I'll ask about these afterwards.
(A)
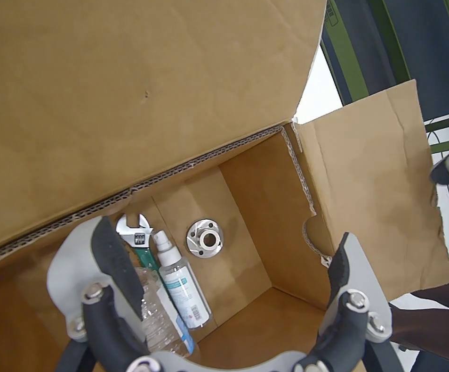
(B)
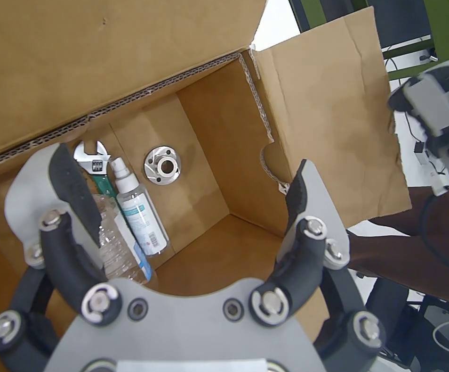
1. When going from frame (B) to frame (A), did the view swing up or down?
up
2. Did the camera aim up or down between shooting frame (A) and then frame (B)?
down
